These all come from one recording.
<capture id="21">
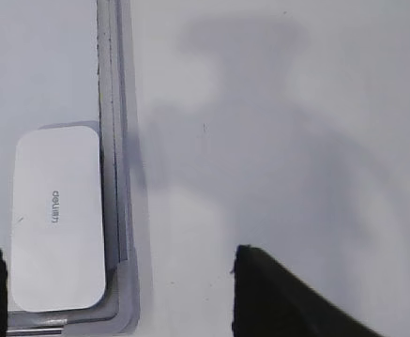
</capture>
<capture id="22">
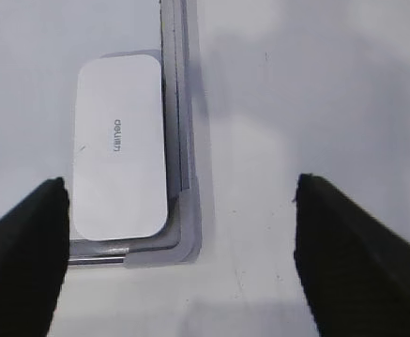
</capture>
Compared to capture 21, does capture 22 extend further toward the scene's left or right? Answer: left
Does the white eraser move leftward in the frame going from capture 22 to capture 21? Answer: yes
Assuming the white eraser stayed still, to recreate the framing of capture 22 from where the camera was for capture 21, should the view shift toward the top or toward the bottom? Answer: toward the bottom
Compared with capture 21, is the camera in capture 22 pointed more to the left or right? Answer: left
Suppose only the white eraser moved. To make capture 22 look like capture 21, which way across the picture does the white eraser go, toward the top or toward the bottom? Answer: toward the bottom
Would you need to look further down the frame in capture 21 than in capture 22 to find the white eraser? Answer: yes
